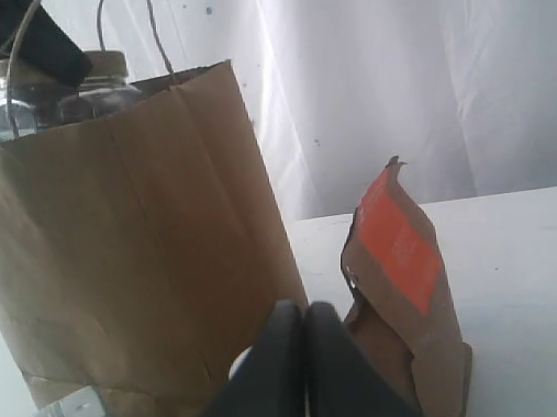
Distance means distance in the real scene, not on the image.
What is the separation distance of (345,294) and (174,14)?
506 millimetres

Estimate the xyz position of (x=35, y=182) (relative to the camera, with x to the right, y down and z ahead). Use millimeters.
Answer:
(-141, -15, 321)

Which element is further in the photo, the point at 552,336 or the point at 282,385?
the point at 552,336

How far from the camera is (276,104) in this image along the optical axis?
833 mm

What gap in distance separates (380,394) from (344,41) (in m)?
0.72

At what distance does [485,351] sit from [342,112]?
0.46m

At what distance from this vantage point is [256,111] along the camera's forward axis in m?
0.85

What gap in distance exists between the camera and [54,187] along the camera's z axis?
32.1 centimetres

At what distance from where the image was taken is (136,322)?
349 mm

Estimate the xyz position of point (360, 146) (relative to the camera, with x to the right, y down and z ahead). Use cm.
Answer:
(12.5, -9.4, 81.6)

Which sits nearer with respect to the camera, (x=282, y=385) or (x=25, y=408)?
(x=282, y=385)

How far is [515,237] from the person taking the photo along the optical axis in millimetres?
576

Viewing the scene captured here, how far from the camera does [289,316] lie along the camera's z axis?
0.10 metres

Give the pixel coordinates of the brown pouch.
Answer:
(409, 310)

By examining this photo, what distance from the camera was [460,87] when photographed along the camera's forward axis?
2.393ft

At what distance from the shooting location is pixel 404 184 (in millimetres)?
817

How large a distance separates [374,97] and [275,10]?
0.611 feet

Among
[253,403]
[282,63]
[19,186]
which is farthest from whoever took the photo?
[282,63]
